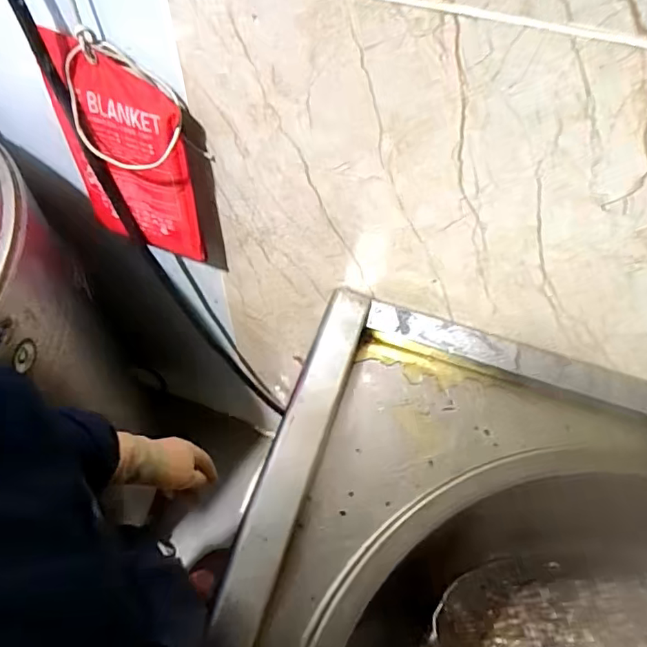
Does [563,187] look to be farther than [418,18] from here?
Yes

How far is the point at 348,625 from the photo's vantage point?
58.2 centimetres

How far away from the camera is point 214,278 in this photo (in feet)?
2.95

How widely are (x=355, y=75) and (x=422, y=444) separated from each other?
45.8cm

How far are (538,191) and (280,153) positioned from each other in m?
0.28

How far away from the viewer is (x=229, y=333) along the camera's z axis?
1.04m

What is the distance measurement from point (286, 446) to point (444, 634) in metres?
0.28

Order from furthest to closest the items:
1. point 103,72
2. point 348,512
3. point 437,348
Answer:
point 437,348 → point 348,512 → point 103,72

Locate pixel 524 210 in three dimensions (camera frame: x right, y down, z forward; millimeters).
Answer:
(206, -117, 555)

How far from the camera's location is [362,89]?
19.99 inches

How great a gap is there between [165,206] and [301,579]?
1.608 feet

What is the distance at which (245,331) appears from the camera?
3.341ft

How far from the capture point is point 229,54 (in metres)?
0.52

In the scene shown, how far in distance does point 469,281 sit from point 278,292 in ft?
1.00

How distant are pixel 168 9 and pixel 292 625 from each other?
671 mm

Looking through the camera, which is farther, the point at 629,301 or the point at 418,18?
the point at 629,301

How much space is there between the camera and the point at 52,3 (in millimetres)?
565

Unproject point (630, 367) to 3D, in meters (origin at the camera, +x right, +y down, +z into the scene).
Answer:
(0.382, 0.053, 0.698)

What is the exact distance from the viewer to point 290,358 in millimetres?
1049

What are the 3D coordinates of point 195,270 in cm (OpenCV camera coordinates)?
(-21.7, -9.0, 89.3)

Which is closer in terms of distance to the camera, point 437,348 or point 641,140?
point 641,140

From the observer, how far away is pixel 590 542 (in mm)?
678

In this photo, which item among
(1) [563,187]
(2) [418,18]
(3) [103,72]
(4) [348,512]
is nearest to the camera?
(2) [418,18]
